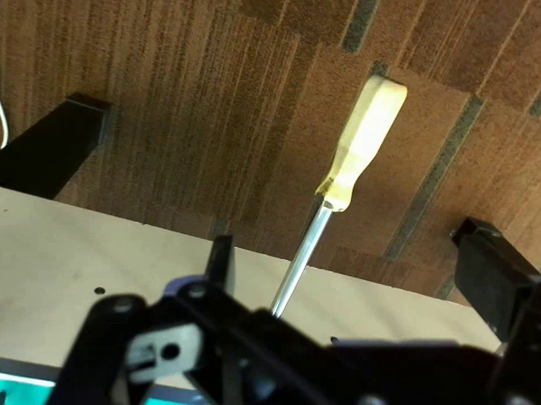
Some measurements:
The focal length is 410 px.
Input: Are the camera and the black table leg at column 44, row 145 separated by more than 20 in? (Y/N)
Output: Y
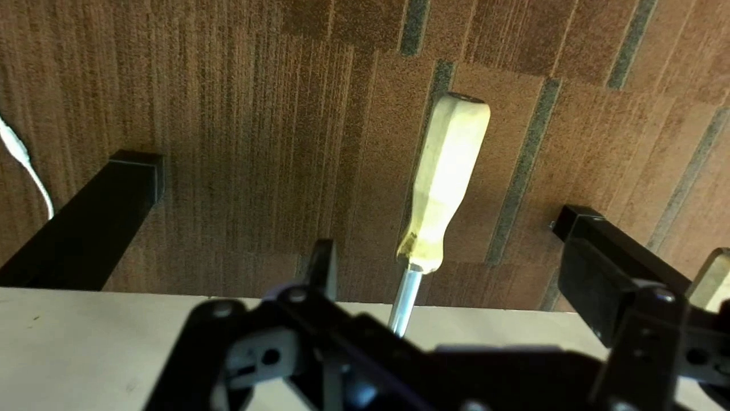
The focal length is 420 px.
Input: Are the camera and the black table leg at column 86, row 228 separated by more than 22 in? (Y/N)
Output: Y
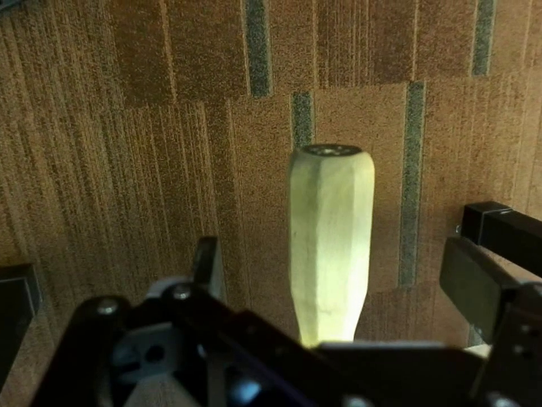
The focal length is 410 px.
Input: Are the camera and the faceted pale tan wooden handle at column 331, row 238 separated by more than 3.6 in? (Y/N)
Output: Y
